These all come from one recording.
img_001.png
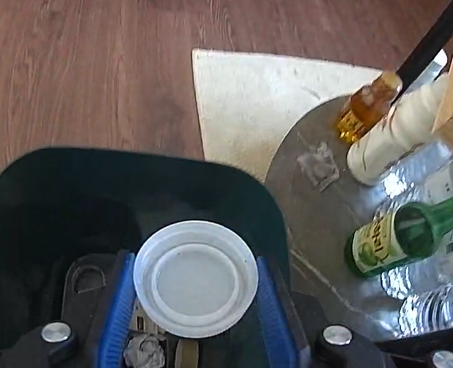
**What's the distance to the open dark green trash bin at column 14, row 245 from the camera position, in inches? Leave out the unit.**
11.0

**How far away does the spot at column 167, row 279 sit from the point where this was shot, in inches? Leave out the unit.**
4.8

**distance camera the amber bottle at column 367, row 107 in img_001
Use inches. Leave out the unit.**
17.7

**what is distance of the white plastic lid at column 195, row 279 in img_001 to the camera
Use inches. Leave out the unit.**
4.9

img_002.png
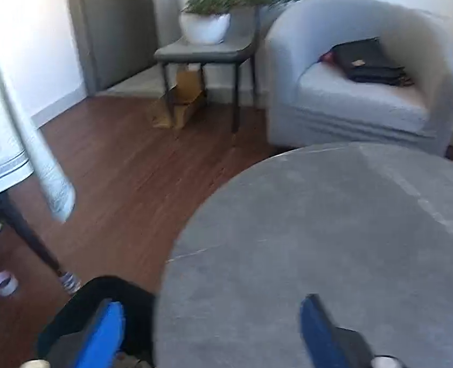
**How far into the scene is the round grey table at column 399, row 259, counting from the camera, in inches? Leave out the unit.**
10.5

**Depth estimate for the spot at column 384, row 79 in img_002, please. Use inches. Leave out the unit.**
43.7

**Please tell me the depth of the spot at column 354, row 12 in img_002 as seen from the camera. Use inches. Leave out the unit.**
50.0

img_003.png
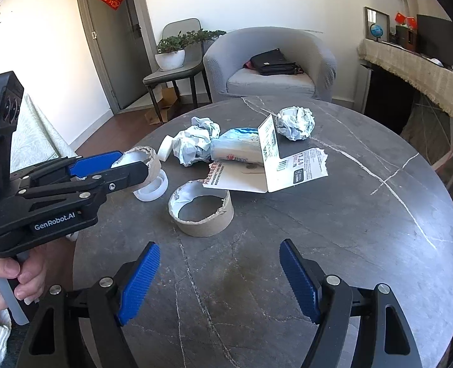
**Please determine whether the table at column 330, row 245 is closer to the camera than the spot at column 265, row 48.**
Yes

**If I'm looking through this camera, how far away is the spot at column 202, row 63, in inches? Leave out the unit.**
47.5

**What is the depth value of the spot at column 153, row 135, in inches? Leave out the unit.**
11.2

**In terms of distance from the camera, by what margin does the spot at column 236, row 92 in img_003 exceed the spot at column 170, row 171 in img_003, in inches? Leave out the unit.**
29.6

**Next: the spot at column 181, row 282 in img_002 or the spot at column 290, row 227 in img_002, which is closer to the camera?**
spot at column 181, row 282 in img_002

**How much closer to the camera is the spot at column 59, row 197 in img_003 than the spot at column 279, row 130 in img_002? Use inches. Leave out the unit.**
44.9

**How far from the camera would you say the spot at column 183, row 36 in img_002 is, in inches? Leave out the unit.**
59.4

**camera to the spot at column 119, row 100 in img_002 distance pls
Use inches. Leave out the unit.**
83.4

